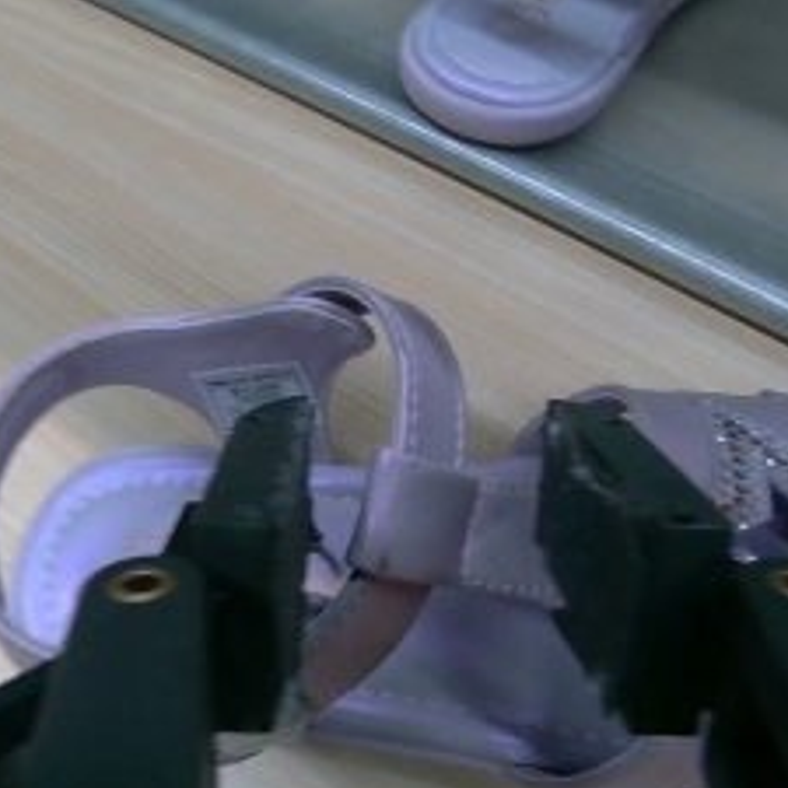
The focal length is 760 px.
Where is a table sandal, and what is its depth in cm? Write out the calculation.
Location: (516, 61)
Edges: (401, 71), (625, 71)
Apparent size = 625 - 401 = 224 px
Real size ≈ 5.5 cm
Distance from the camera = focal length × real size / apparent size = 760 × 5.5 / 224 = 18.7 cm
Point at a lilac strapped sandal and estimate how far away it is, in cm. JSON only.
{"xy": [439, 677], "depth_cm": 13.3}
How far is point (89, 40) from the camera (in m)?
0.233
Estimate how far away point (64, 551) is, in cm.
14.2
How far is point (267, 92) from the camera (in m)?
0.219
